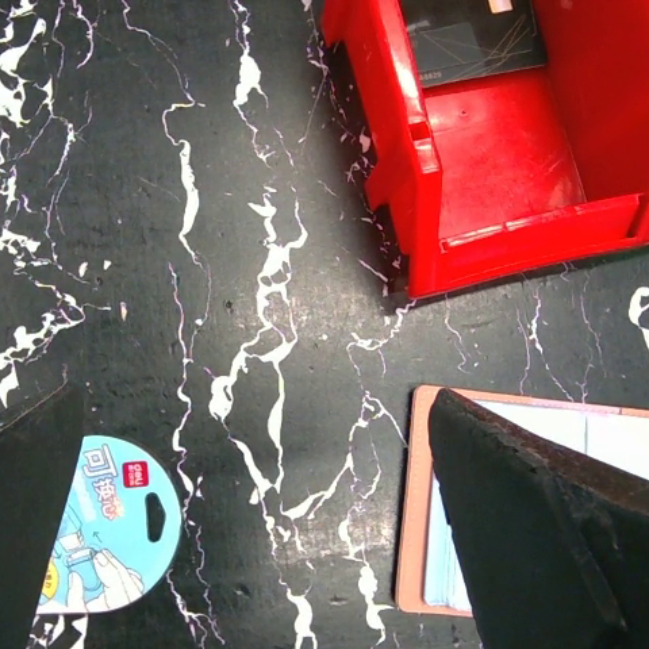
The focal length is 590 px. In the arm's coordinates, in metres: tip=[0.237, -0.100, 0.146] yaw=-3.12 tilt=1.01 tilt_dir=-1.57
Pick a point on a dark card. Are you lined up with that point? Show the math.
Dark card: at (472, 43)
Going straight down, the gripper lands at: (245, 404)
Gap right in the image ≈ 0.113 m
Gap up in the image ≈ 0.183 m
Image right, in the arm's axes = (cos(yaw), sin(yaw)) = (cos(-3.12), sin(-3.12)) = (-1.000, -0.022)
Image up, in the arm's axes = (-sin(yaw), cos(yaw)) = (0.022, -1.000)
Move = gap right × image right + gap up × image up = 0.113 × (-1.000, -0.022) + 0.183 × (0.022, -1.000) = (-0.109, -0.185) m
Target = tip + move = (0.237, -0.100) + (-0.109, -0.185) = (0.128, -0.285) m
Length of the move = √((-0.109)² + (-0.185)²) = 0.215 m
Lined up (within 0.02 m)? 0.215 ≥ 0.02, so no
